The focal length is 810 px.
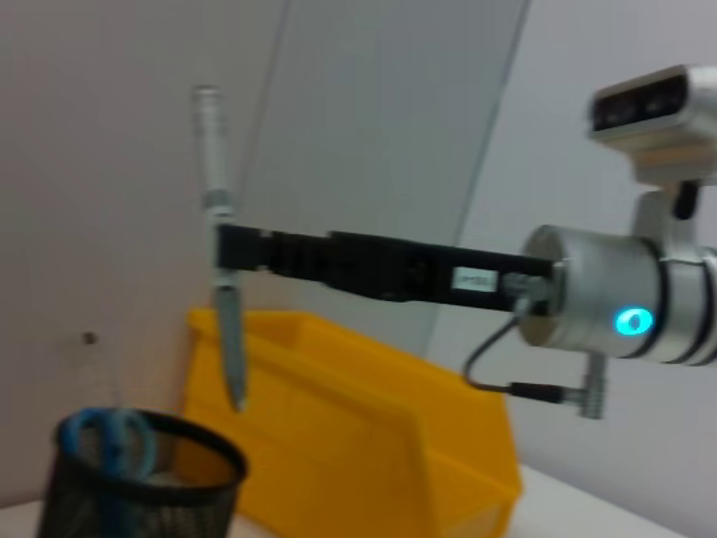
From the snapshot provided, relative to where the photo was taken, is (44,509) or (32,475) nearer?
(44,509)

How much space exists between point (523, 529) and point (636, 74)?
1.552ft

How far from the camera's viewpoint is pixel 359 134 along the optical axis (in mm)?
681

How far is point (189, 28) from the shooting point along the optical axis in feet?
1.609

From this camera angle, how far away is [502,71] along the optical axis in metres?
0.899

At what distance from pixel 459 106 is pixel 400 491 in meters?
0.471

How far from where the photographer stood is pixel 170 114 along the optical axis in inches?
19.50

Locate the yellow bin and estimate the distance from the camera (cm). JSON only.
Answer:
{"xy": [369, 479], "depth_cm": 48.2}

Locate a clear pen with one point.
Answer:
(210,143)

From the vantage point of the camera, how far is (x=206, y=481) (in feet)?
1.241

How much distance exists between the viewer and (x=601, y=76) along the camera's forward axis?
86.3 cm

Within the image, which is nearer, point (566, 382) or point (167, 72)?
point (167, 72)

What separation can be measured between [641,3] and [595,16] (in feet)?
0.149

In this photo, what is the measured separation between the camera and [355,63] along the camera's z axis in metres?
0.649

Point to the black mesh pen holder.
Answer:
[130,525]

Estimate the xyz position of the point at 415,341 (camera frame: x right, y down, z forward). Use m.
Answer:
(0.064, 0.082, 0.913)

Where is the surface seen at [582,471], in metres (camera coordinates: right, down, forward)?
(0.233, 0.211, 0.853)

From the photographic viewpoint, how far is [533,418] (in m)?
0.880

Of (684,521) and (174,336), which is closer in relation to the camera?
(174,336)

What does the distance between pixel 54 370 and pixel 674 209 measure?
0.347m
